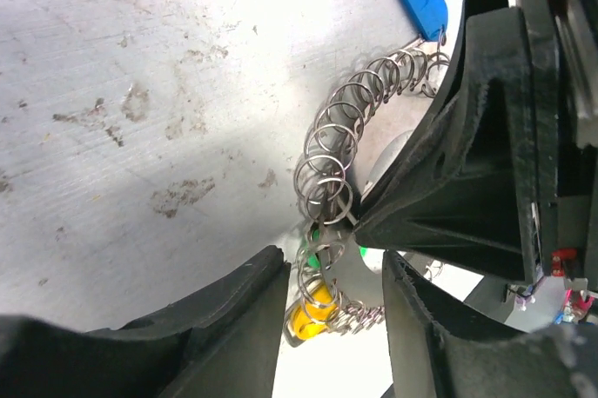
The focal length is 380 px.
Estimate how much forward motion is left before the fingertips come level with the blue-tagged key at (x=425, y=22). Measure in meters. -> ~0.109 m
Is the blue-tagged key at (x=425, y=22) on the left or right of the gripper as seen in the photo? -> right
